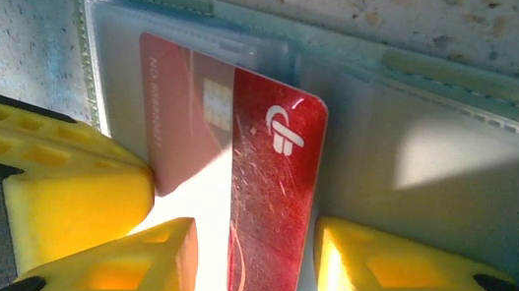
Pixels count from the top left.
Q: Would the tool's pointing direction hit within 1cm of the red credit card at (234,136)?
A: no
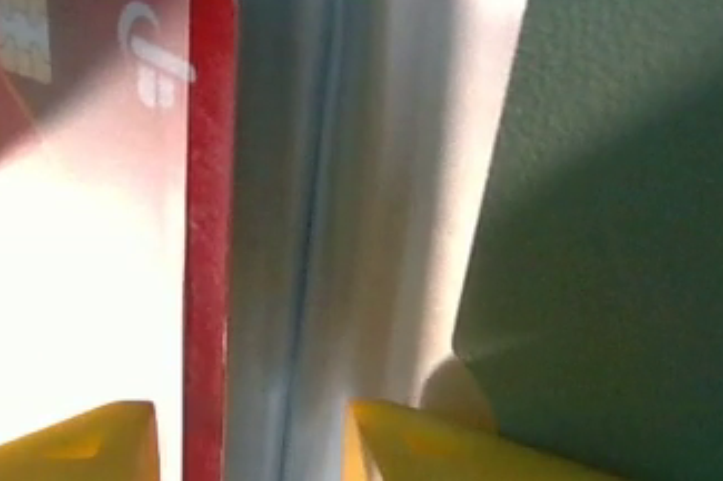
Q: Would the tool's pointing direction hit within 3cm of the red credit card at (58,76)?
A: no
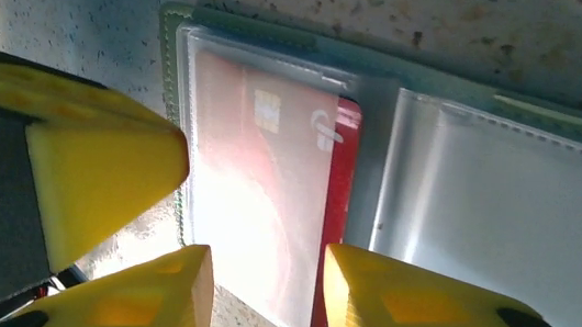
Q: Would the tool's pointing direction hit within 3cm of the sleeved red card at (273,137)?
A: yes
